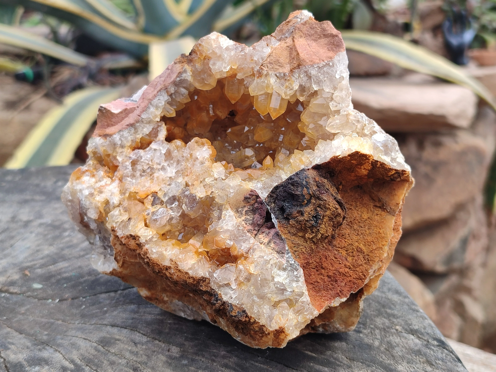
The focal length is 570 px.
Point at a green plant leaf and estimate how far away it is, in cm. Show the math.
Pixel: (61, 130)
Edges: (6, 167), (115, 88)
Span in the image = sqrt((115 - 6)^2 + (167 - 88)^2) = 135 px
Physical span: about 10.2 cm
Distance from the camera = focal length * physical span / span in the image = 570 * 10.2 / 135 = 43.1 cm
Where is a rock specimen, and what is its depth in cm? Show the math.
Pixel: (246, 187)
Edges: (72, 177), (402, 197)
Span in the image = sqrt((402 - 72)^2 + (197 - 177)^2) = 331 px
Physical span: about 12.8 cm
Distance from the camera = focal length * physical span / span in the image = 570 * 12.8 / 331 = 22.0 cm
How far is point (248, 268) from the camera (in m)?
0.208
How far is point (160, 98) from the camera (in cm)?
22.6
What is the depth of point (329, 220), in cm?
21.3
